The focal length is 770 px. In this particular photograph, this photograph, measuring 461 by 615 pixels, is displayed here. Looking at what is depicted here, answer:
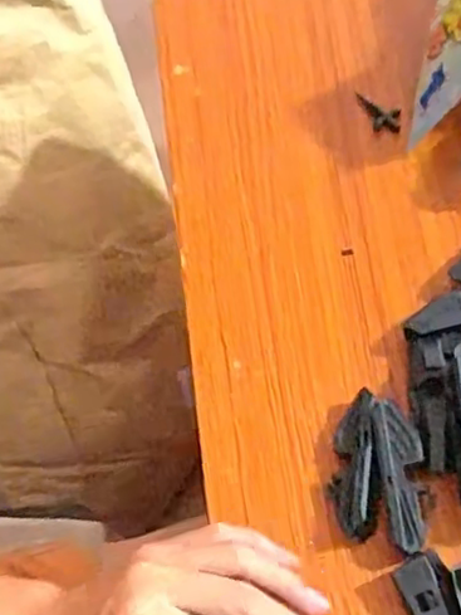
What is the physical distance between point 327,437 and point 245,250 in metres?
0.118

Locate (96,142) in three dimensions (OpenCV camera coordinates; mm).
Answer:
(-110, -134, 706)

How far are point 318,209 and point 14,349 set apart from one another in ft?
1.575

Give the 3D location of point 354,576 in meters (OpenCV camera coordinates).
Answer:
(0.056, 0.123, 0.337)

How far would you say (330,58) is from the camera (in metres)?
0.489

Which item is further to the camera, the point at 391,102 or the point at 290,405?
the point at 391,102

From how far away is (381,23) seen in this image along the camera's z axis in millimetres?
494

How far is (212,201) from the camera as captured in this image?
455 millimetres

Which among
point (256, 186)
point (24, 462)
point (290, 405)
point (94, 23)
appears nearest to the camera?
point (290, 405)

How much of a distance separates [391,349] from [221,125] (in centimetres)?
17.7

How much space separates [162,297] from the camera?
82.3cm

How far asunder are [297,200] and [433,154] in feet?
0.273

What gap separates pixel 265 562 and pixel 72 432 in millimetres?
574

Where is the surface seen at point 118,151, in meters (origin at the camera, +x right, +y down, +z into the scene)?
(-0.093, -0.131, 0.721)

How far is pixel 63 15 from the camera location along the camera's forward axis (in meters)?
0.649

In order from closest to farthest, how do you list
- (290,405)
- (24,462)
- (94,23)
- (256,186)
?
(290,405) → (256,186) → (94,23) → (24,462)

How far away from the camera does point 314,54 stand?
495 mm

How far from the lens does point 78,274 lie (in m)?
0.756

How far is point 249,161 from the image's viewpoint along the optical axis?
467mm

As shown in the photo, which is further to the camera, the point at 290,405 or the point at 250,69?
the point at 250,69

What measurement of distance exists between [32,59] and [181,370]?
1.096ft

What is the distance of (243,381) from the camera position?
39.5 cm
